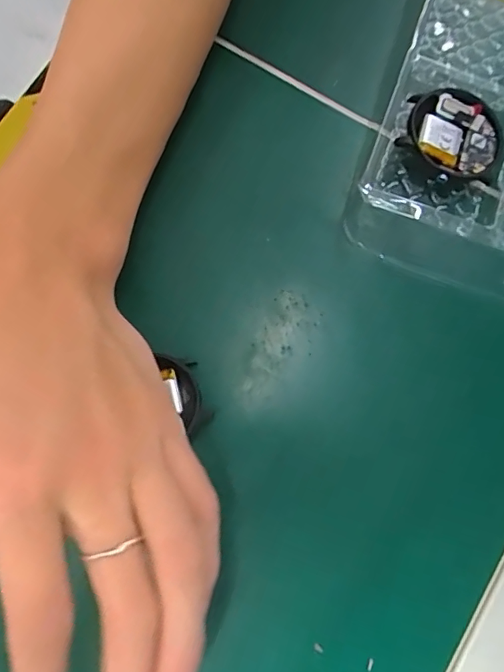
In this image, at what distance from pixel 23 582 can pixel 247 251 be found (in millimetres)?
296

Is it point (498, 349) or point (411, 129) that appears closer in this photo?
point (411, 129)

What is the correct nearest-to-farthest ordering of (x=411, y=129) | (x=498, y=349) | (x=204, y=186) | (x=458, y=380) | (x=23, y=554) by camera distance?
(x=23, y=554) < (x=411, y=129) < (x=498, y=349) < (x=458, y=380) < (x=204, y=186)

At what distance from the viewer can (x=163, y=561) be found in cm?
15.1

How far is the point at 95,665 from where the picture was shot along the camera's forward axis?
158mm

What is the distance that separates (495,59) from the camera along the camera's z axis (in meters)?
0.255

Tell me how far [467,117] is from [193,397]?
17.8 centimetres

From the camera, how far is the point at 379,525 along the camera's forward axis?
0.362 m

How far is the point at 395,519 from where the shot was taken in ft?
1.156

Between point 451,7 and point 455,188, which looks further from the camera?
point 451,7

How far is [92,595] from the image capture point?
6.04 inches

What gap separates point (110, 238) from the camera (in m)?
0.199

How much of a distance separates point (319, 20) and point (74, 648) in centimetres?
49.8

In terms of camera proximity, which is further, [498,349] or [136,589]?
[498,349]

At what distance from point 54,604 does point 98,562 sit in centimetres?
2.0

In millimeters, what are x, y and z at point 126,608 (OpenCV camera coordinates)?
(-39, 85, 153)

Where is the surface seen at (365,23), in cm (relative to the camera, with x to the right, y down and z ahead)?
(9.4, -25.6, 41.3)

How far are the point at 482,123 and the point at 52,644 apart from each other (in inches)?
10.52

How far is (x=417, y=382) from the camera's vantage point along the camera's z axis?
0.317 meters

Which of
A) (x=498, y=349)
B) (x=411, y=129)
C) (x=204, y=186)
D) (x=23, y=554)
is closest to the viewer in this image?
(x=23, y=554)

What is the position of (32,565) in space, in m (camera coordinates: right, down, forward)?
(-0.066, 0.070, 0.149)

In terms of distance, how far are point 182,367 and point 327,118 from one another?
148mm

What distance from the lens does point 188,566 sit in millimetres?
154
